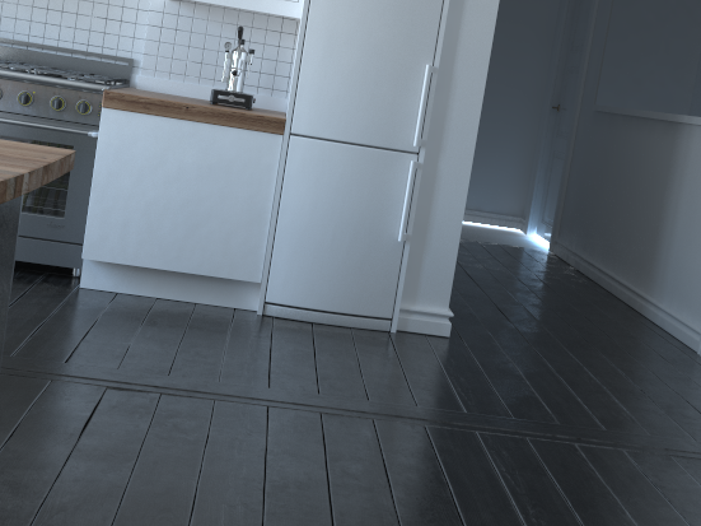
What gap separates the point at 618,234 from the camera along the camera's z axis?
7223 mm

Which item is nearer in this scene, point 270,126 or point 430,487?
point 430,487

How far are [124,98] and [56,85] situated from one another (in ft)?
1.18

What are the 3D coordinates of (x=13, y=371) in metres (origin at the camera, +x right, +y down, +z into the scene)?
(-1.08, 0.34, 3.69)

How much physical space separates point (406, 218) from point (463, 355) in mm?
653

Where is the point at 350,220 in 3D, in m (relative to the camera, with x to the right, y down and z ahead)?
(0.00, -0.19, 4.96)

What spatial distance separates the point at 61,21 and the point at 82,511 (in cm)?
347

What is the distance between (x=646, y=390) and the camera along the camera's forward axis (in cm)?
471

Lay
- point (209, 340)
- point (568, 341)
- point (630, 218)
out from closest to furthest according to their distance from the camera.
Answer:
point (209, 340) < point (568, 341) < point (630, 218)

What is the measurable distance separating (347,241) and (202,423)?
65.9 inches

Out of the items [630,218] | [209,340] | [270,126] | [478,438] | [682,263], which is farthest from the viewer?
[630,218]

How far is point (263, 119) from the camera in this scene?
4883 mm

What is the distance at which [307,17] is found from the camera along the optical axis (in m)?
5.05

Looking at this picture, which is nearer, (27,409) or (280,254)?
(27,409)

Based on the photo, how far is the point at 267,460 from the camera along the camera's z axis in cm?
322

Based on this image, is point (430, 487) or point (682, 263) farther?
point (682, 263)

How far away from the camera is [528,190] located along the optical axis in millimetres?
9922

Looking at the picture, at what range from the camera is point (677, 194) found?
6265mm

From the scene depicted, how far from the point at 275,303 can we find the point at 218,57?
1.31 metres

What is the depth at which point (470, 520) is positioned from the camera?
9.83ft

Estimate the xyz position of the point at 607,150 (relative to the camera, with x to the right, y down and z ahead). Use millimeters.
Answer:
(1795, -781, 7704)

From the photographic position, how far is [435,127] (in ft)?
16.4

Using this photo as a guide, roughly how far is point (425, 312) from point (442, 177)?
0.62 metres
